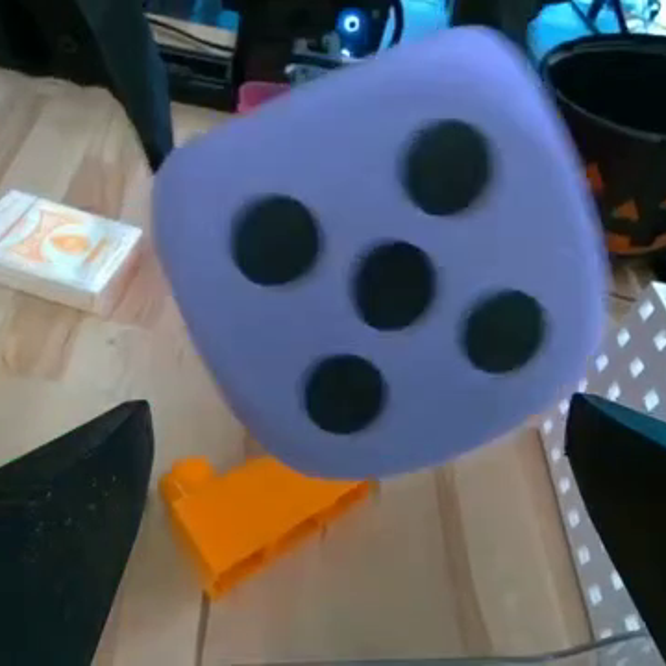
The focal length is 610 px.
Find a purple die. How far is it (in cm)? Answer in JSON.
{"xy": [376, 259], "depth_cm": 10.3}
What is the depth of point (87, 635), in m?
0.08
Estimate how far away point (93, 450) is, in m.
0.08
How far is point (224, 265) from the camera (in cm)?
10.6
